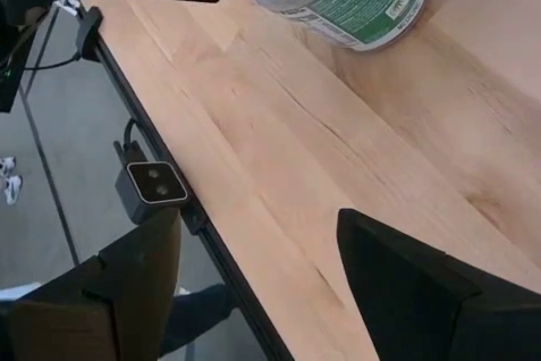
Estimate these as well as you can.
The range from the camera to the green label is 17 centimetres.
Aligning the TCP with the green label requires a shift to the right.
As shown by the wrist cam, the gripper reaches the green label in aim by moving up.
